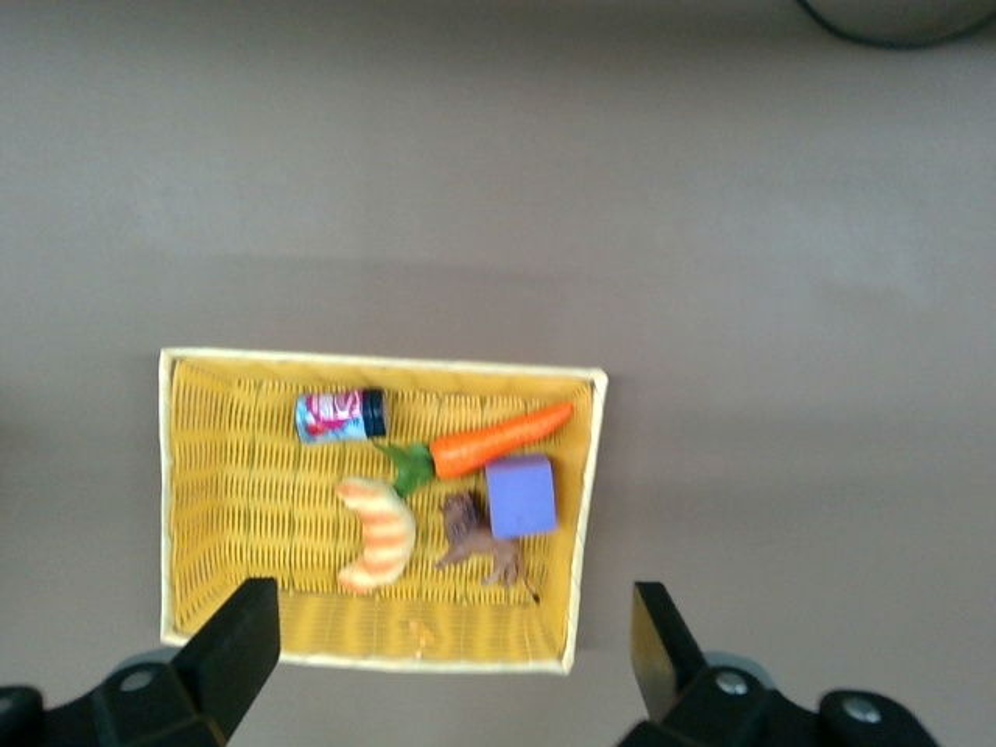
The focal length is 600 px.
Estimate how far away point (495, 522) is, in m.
0.549
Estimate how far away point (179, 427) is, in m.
0.540
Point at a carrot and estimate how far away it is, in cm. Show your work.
Pixel: (461, 452)
Edge pixels: (433, 461), (563, 423)
Apparent size = √((563 − 433)² + (461 − 423)²) = 135 px
Physical size ≈ 12.7 cm
Distance from the camera = focal length × physical size / apparent size = 600 × 12.7 / 135 = 56.4 cm
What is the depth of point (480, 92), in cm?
56.1
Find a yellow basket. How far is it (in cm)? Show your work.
Pixel: (251, 506)
Edge pixels: (162, 502), (585, 524)
Apparent size = √((585 − 162)² + (524 − 502)²) = 424 px
Physical size ≈ 38.3 cm
Distance from the camera = focal length × physical size / apparent size = 600 × 38.3 / 424 = 54.2 cm
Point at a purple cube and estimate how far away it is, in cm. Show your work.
Pixel: (520, 481)
Edge pixels: (516, 456), (525, 535)
Apparent size = √((525 − 516)² + (535 − 456)²) = 80 px
Physical size ≈ 7.2 cm
Distance from the camera = focal length × physical size / apparent size = 600 × 7.2 / 80 = 54.0 cm
